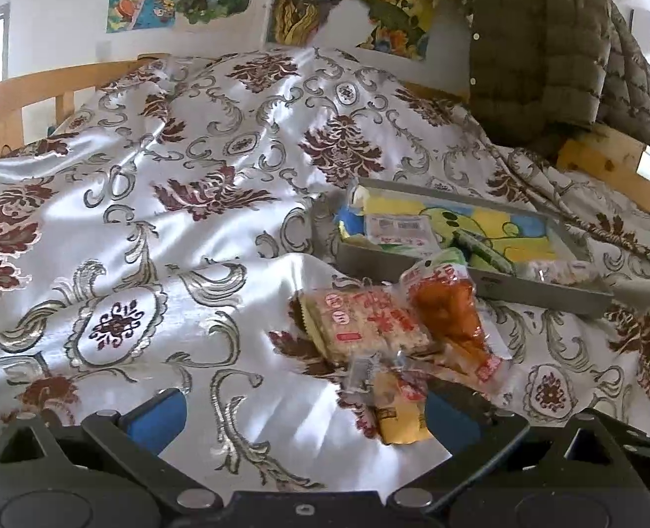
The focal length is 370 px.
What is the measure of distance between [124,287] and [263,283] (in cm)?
11.7

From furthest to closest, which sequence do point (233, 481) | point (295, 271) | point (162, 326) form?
point (295, 271) → point (162, 326) → point (233, 481)

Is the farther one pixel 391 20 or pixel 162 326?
pixel 391 20

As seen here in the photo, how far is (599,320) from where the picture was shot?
0.38 metres

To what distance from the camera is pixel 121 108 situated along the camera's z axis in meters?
0.59

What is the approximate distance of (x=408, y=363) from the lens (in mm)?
272

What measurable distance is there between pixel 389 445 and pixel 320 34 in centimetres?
122.2

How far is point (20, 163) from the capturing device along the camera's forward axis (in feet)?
1.12

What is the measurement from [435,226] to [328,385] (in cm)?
37.4

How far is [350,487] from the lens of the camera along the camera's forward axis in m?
0.18

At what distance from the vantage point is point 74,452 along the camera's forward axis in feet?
0.22

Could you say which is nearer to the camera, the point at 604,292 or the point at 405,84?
the point at 604,292

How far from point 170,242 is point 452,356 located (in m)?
0.28

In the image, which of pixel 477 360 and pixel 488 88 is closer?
pixel 477 360

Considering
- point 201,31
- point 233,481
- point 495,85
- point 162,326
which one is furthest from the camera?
point 201,31

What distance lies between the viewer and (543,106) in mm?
740

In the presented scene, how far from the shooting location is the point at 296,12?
1.01 metres

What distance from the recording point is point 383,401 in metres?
0.24

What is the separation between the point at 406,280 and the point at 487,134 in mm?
763

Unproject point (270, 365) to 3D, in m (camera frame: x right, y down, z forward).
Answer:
(-0.040, 0.074, 0.263)

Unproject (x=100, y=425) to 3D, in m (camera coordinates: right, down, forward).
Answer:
(-0.058, 0.041, 0.076)

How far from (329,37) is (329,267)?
3.364 feet

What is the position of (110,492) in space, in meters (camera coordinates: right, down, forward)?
(-0.038, 0.040, 0.048)
